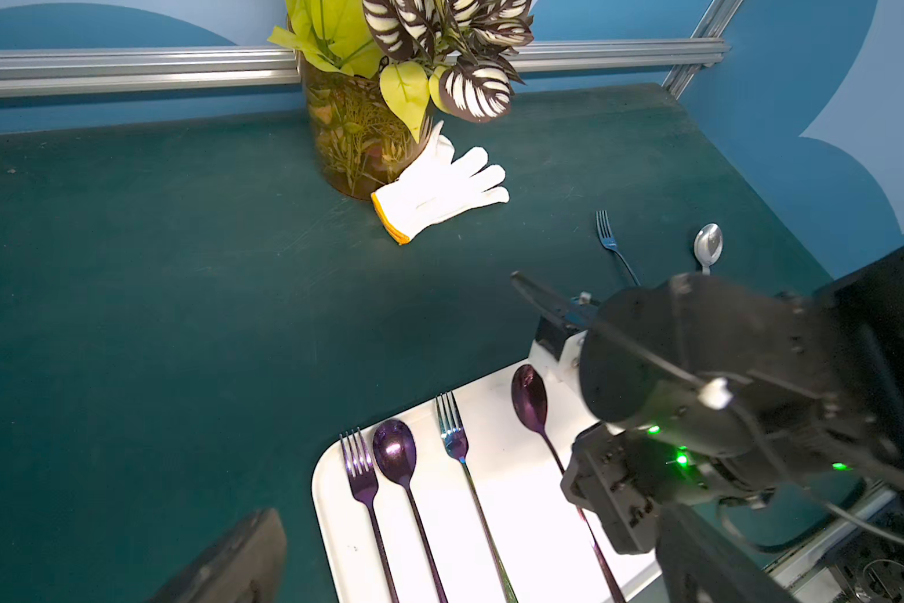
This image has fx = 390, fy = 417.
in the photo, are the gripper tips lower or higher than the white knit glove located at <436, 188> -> lower
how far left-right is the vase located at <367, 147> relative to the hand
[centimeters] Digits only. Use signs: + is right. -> -11.6
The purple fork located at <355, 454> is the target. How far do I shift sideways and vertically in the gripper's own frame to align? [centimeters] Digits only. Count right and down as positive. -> -10.3, 19.6
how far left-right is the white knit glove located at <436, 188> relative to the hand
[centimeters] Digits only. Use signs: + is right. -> -4.3
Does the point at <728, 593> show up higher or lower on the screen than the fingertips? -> lower
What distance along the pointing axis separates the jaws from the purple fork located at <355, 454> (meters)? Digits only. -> 0.189
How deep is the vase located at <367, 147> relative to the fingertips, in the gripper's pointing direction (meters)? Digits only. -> 0.399
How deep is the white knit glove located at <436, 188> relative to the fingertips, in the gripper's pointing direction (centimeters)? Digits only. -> 44.1
